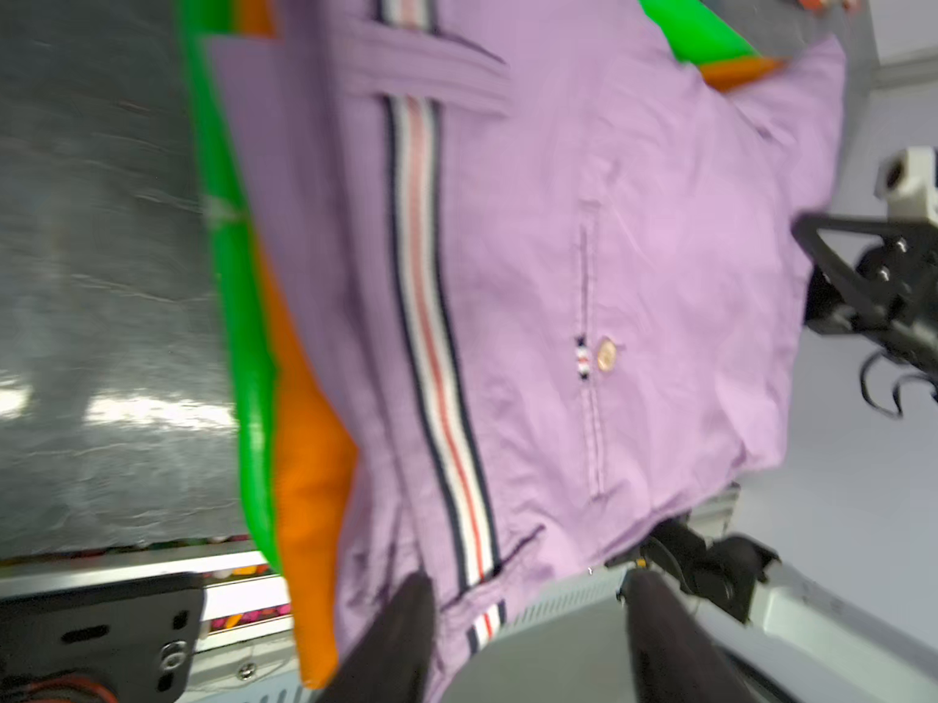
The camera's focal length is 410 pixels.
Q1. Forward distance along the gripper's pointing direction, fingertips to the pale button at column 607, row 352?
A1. Around 0.13 m forward.

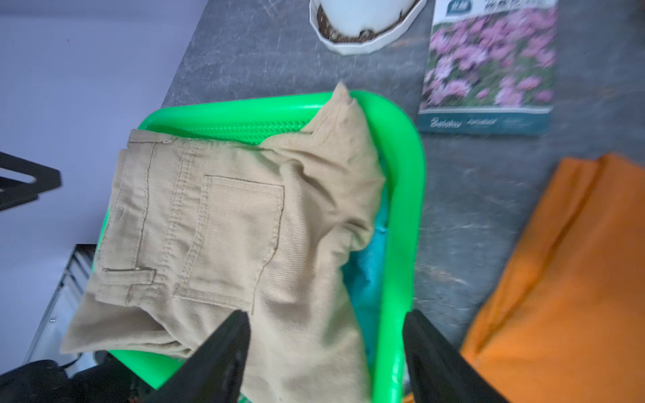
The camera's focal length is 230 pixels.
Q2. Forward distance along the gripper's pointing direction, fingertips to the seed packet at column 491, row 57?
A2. Around 0.20 m forward.

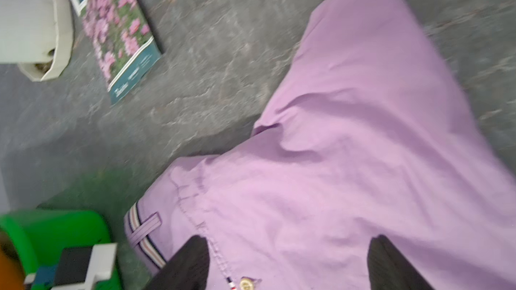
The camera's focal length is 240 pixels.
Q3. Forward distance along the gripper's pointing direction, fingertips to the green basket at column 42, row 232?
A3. Around 0.13 m forward.

